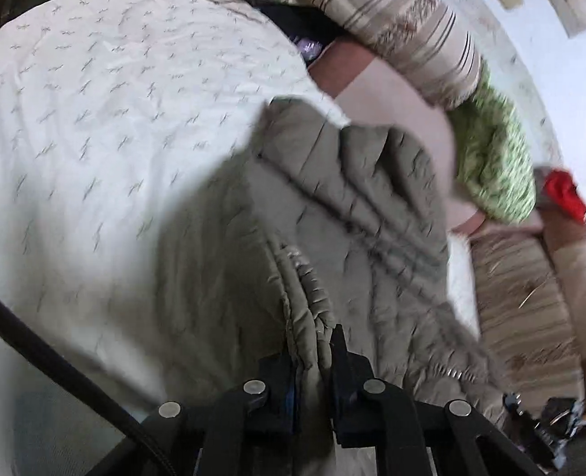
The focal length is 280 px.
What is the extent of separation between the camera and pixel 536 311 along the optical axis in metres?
0.613

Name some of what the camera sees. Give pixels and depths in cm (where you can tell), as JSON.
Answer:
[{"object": "white patterned bedsheet", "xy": [90, 139], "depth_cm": 22.6}, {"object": "green patterned pillow", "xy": [497, 167], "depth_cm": 62.9}, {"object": "red cloth", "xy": [566, 194]}, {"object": "black cable", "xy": [46, 351]}, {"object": "grey-green padded coat", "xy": [339, 211]}]

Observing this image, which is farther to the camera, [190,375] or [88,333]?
[190,375]

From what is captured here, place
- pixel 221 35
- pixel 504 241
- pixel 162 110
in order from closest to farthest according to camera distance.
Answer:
pixel 162 110 → pixel 221 35 → pixel 504 241

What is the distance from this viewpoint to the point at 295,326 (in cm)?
10.2

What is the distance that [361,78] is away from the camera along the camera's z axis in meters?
0.625

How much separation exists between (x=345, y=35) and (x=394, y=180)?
0.479m

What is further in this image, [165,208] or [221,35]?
[221,35]

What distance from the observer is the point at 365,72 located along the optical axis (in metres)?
0.618

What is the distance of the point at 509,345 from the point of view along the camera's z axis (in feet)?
2.053

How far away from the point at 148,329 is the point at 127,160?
17.3 cm

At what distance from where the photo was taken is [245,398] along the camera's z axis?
6.9cm

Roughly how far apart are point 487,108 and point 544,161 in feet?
1.814

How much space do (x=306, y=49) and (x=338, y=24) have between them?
11.8 centimetres

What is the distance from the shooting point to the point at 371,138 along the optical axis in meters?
0.437

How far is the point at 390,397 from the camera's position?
0.220ft

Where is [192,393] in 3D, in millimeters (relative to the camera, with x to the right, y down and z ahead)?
(-91, 132, 203)

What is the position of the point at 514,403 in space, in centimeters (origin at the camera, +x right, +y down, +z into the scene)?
(31.4, 23.2, 24.6)
